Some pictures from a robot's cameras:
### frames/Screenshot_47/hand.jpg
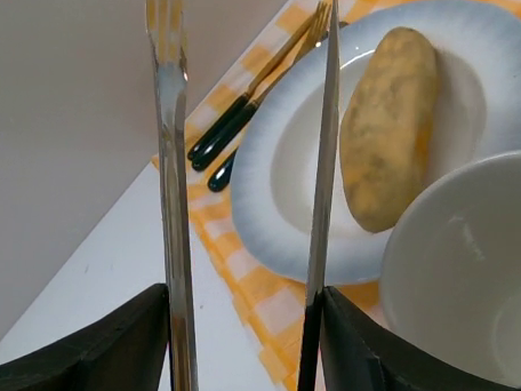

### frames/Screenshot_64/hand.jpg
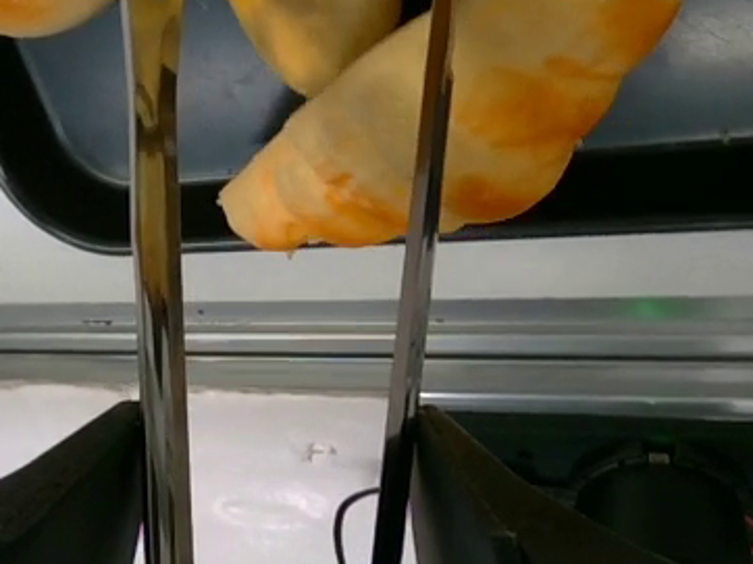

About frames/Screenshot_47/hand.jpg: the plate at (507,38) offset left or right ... Right 14.2 cm.
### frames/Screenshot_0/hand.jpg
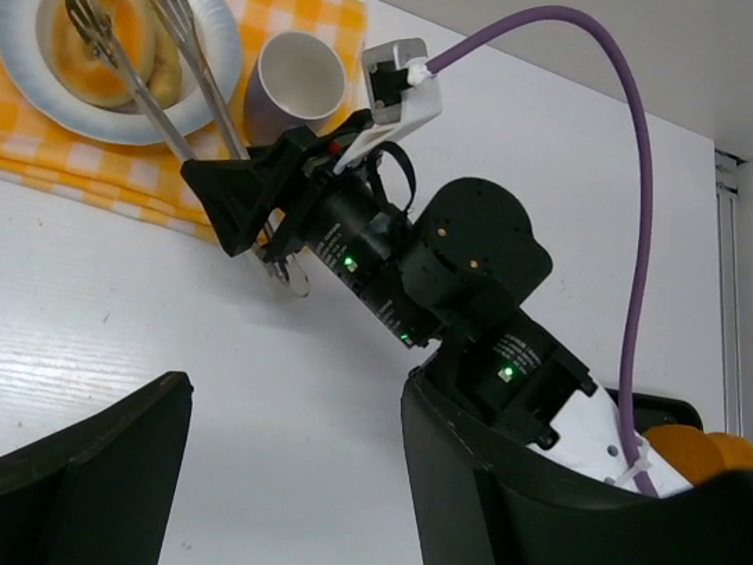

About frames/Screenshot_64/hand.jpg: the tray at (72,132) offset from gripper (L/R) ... Left 8.0 cm.
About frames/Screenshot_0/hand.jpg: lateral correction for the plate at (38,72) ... Left 23.0 cm.
